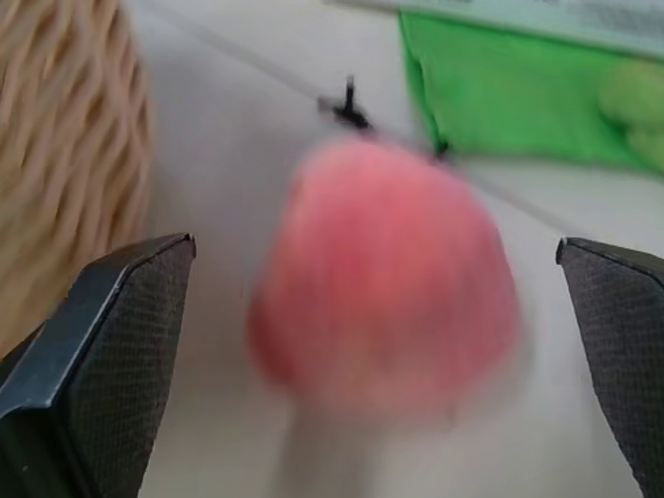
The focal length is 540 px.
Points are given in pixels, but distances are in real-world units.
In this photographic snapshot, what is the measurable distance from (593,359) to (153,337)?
0.072 m

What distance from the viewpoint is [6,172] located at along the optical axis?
95mm

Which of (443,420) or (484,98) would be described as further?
(484,98)

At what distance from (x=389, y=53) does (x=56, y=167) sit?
182 millimetres

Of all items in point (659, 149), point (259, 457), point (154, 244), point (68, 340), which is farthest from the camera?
point (659, 149)

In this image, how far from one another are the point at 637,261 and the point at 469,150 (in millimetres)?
135

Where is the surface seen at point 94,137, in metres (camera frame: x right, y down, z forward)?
(-0.053, -0.025, 0.118)

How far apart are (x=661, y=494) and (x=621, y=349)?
2.0 cm

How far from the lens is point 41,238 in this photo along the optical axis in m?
0.107

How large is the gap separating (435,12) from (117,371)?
250mm

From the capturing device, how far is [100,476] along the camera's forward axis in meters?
0.063

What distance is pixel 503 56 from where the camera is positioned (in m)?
0.257

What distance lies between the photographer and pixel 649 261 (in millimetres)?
81

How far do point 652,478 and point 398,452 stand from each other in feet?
0.229

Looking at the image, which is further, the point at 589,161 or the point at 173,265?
the point at 589,161

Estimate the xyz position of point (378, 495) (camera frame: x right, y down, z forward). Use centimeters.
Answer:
(1.1, 6.0, 13.1)

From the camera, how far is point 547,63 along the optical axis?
25.8 cm

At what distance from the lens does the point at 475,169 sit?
0.204 m

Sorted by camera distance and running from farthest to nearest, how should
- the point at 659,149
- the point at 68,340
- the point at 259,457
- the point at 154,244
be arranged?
the point at 659,149, the point at 259,457, the point at 154,244, the point at 68,340

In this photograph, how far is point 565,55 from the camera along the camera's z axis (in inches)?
10.43

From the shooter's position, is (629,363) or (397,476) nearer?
(629,363)

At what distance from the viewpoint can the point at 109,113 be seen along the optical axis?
0.402ft

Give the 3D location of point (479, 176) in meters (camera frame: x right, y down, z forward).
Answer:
(0.055, -0.027, 0.202)
